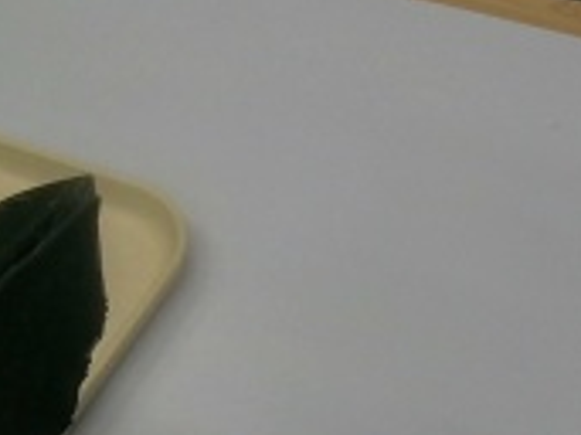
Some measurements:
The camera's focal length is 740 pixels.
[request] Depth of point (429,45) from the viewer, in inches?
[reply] 15.6in from the camera.
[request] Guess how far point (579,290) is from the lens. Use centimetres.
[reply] It's roughly 26.9cm from the lens.
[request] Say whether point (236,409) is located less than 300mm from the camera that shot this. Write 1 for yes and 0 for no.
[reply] 1
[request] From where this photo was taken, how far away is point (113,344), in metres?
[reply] The camera is 0.231m from point (113,344).
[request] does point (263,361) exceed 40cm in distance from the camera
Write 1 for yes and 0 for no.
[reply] 0
